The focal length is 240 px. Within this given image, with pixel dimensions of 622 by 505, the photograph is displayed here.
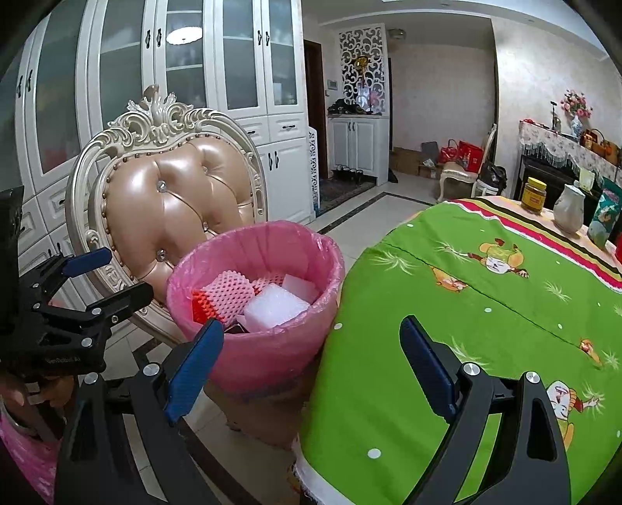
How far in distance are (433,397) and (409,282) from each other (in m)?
0.260

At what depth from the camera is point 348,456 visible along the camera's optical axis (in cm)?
14.1

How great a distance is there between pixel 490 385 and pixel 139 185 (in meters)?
0.491

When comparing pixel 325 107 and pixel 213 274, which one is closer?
pixel 213 274

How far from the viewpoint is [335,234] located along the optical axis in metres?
2.032

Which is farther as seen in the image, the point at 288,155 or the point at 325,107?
the point at 325,107

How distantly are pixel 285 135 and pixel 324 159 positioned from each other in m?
1.754

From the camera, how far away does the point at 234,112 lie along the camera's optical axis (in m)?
1.234

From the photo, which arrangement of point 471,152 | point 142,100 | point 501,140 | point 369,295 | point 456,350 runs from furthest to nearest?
point 471,152 > point 501,140 > point 142,100 > point 369,295 > point 456,350

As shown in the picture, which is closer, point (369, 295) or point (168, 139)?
point (369, 295)

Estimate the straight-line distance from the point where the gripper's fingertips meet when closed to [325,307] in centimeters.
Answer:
11.7

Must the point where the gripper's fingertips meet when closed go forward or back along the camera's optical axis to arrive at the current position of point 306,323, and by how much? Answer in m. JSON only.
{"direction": "forward", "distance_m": 0.098}

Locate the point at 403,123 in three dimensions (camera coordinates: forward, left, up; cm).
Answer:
(341.4, -153.8, 227.4)

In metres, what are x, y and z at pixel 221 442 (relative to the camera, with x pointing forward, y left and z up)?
(0.669, 0.356, -0.721)

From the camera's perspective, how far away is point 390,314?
27.0cm

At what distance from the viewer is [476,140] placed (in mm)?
2683

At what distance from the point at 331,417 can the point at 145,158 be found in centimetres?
50.5

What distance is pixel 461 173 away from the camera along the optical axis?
2176 millimetres

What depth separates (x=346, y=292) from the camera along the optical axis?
1.039ft

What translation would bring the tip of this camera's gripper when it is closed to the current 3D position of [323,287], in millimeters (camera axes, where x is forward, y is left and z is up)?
(209, -14, -7)

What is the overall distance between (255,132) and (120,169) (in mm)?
1290

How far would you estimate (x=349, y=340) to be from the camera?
24.7 centimetres

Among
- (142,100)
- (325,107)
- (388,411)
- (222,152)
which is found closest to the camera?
(388,411)

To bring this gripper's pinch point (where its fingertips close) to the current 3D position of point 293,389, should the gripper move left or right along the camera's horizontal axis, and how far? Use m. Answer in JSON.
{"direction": "left", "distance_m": 0.026}

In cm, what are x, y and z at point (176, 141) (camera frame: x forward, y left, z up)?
(43.3, 31.1, 26.2)

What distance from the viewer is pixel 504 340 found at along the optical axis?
0.684 ft

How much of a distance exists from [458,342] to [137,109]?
0.674 metres
